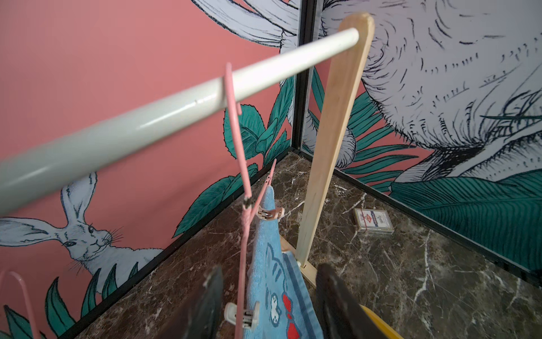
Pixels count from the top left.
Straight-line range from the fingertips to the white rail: 3.5 in.
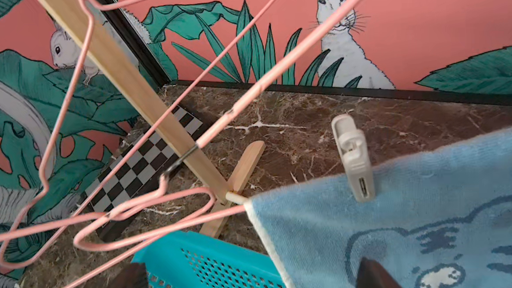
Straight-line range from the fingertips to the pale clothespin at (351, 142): 3.6 in.
